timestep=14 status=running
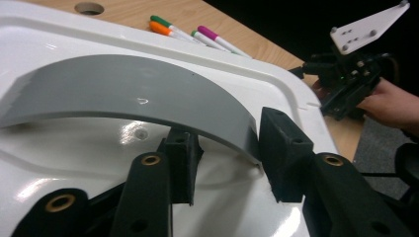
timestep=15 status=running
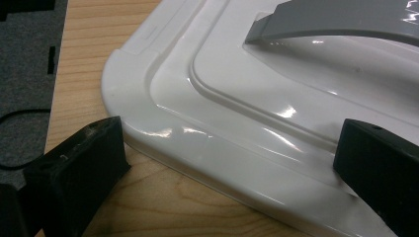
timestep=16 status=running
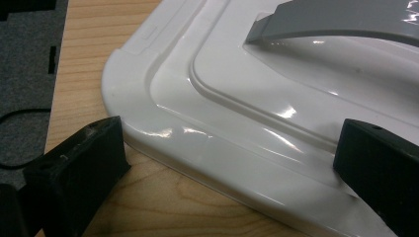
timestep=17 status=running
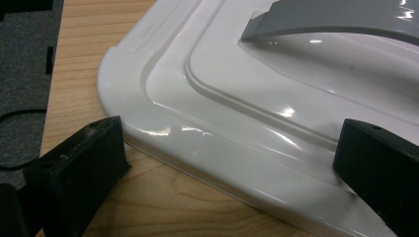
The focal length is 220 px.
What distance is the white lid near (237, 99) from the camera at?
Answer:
I'd say 11.0 cm.
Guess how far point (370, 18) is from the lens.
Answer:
8.7 cm, roughly.
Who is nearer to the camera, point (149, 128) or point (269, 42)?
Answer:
Point (149, 128), by the look of it.
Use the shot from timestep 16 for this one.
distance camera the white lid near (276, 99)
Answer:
Looks like 11.2 cm.
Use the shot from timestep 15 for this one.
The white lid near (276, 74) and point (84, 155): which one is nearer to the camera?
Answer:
The nearer one is point (84, 155).
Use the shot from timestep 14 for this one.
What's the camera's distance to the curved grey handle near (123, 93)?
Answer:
The curved grey handle near (123, 93) sits about 7.7 cm away.
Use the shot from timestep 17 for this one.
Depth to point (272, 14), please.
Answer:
Looks like 11.6 cm.
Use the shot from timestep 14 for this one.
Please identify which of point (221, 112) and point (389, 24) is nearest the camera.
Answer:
Point (221, 112), it seems.
